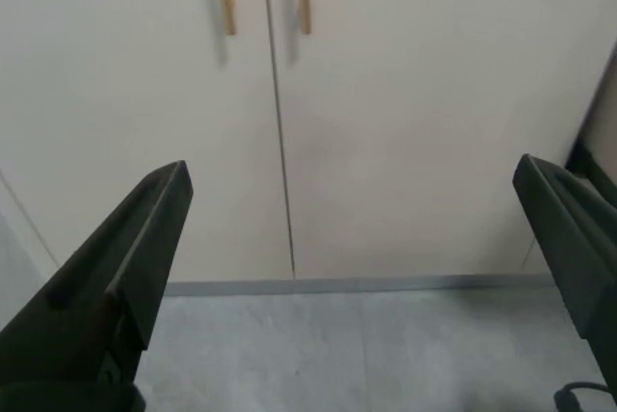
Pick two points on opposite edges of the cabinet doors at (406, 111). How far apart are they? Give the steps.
True span ≈ 39.0 cm
Opposite edges: (281, 111), (585, 111)
Span in the image = 585 - 281 = 304 px
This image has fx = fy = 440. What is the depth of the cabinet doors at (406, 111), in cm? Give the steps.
Distance = focal length * true span / span in the image = 440 * 39.0 / 304 = 56.4 cm
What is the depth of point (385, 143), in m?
0.578
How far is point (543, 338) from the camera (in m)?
0.788
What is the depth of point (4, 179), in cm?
60.6
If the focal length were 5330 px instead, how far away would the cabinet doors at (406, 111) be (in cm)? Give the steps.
Distance = focal length * true span / span in the image = 5330 * 39.0 / 304 = 683.8 cm
